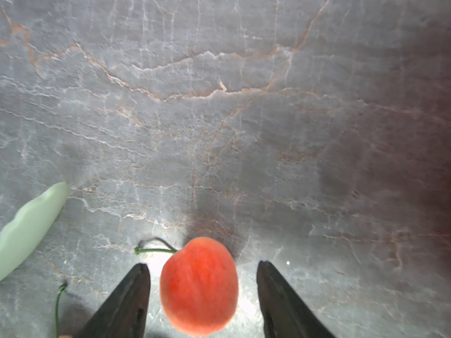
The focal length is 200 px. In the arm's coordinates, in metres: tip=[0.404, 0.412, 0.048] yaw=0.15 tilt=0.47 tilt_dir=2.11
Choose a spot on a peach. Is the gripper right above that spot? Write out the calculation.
Peach: pixel (199, 285)
Going straight down, the gripper lands at: (200, 273)
Offset right in the picture ~ 0.000 m
Offset up in the picture ~ -0.004 m
Picture right, in the arm's axes = (cos(yaw), sin(yaw)) = (cos(0.15), sin(0.15)) = (0.989, 0.149)
Picture up, in the arm's axes = (-sin(yaw), cos(yaw)) = (-0.149, 0.989)
Move = offset right * picture right + offset up * picture up = 0.000 * (0.989, 0.149) + (-0.004) * (-0.149, 0.989) = (0.001, -0.004) m
Goal = tip + move = (0.404, 0.412) + (0.001, -0.004) = (0.405, 0.408) m
Distance to move = sqrt(0.001**2 + (-0.004)**2) = 0.004 m
Lined up (within 0.02 m)? 0.004 < 0.02, so yes
